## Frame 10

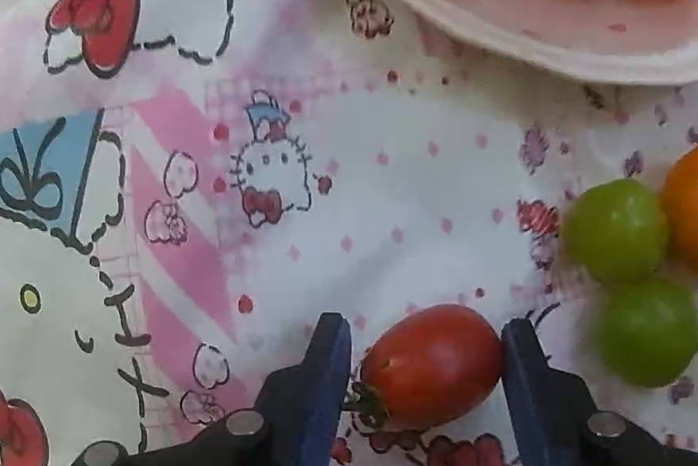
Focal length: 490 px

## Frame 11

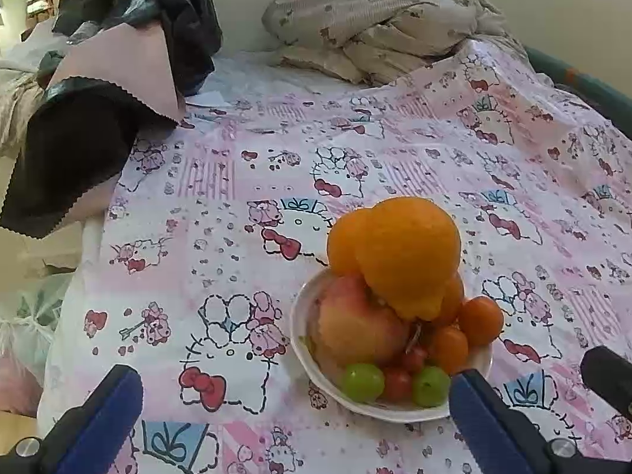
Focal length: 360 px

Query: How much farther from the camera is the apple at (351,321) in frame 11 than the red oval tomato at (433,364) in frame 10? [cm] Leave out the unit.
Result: 16.7
